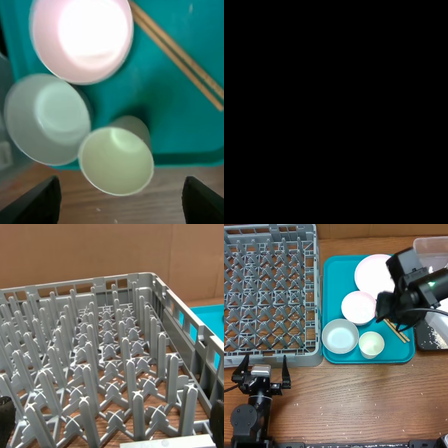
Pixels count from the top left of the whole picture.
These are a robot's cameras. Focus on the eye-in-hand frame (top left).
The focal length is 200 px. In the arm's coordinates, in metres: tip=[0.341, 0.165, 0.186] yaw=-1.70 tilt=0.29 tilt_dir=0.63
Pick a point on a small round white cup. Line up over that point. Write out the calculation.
Small round white cup: pixel (116, 161)
Where the gripper would land: (149, 108)
Offset right in the image ≈ -0.033 m
Offset up in the image ≈ -0.057 m
Image right, in the arm's axes = (cos(yaw), sin(yaw)) = (cos(-1.70), sin(-1.70)) = (-0.129, -0.992)
Image up, in the arm's axes = (-sin(yaw), cos(yaw)) = (0.992, -0.129)
Move = offset right × image right + offset up × image up = -0.033 × (-0.129, -0.992) + (-0.057) × (0.992, -0.129) = (-0.052, 0.040) m
Target = tip + move = (0.341, 0.165) + (-0.052, 0.040) = (0.289, 0.205) m
Length of the move = √((-0.052)² + 0.040²) = 0.066 m
Lined up before moving (within 0.02 m)? 0.066 ≥ 0.02, so no
